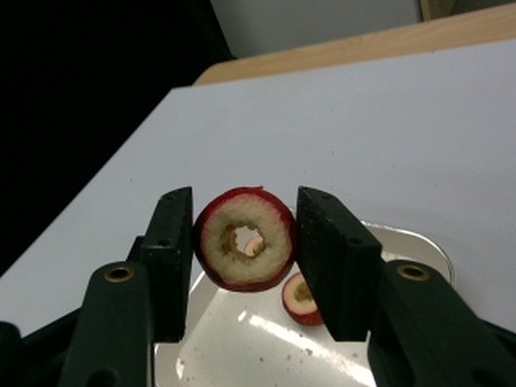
Width-wise, the cored red fruit slice at [245, 207] comes in at 1 in.
The distance between the camera and the tray at [245, 347] comes out to 9 in.
The estimated distance from the cored red fruit slice at [245, 207] to the tray at [245, 347] is 7 in.
